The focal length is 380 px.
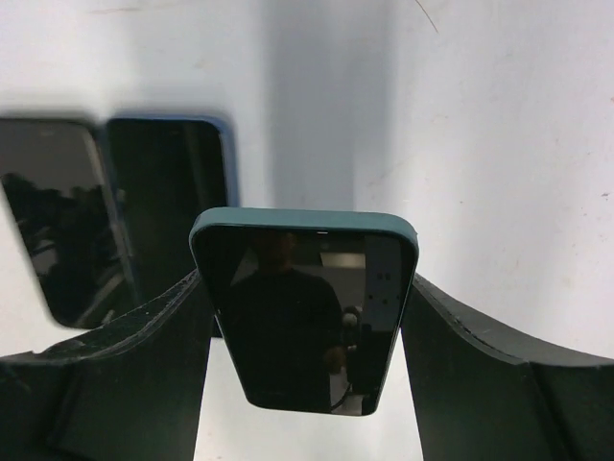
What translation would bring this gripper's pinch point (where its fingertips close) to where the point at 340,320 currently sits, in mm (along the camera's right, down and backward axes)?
(12, 15, 13)

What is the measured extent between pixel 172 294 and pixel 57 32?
0.552 ft

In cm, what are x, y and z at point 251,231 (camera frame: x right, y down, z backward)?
(-1.8, 0.0, -11.2)

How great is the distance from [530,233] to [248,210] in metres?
0.174

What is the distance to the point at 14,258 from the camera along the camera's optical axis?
0.825ft

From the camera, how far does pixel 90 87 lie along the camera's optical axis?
0.655 feet

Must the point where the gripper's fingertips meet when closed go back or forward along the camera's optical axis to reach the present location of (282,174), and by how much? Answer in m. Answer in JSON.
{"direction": "forward", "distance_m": 0.061}

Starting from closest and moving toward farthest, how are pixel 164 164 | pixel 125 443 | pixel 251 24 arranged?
pixel 125 443 → pixel 251 24 → pixel 164 164

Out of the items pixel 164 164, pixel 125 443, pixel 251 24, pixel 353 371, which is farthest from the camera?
pixel 164 164

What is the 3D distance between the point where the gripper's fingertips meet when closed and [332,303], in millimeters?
22

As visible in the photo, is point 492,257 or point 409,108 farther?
point 492,257

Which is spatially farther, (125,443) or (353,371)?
(353,371)

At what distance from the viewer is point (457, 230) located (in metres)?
0.215

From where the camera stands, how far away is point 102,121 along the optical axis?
204mm

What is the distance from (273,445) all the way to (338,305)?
0.786ft

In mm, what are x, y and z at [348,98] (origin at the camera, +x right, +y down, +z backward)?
(19, -69, -191)

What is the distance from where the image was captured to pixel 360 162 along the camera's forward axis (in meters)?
0.204

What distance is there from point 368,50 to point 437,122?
0.164ft

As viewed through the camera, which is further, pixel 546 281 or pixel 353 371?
pixel 546 281

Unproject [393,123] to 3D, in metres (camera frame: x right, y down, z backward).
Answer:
(0.043, -0.057, -0.194)

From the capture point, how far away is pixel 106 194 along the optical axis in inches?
8.53

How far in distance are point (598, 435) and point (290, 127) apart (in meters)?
0.178

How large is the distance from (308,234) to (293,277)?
20 mm

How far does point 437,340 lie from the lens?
10.2 cm

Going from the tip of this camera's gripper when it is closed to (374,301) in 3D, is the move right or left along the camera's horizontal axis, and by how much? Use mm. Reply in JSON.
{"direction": "right", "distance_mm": 23}

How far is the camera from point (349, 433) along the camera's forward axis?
11.69 inches

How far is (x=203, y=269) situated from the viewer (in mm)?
126
